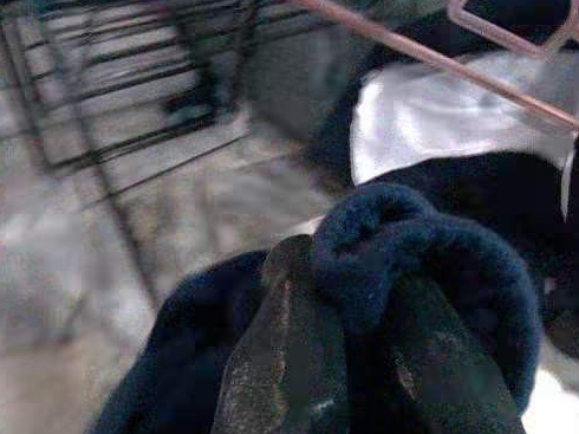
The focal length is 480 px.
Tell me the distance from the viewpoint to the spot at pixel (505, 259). Approx. 71 millimeters
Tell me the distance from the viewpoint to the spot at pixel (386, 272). Approx. 68 millimeters
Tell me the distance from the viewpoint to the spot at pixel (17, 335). Approx. 912 millimeters
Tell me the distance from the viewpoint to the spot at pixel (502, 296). Approx. 71 millimeters
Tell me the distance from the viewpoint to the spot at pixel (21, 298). Approx. 969 millimeters
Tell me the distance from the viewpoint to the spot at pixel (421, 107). Approx. 430 millimeters
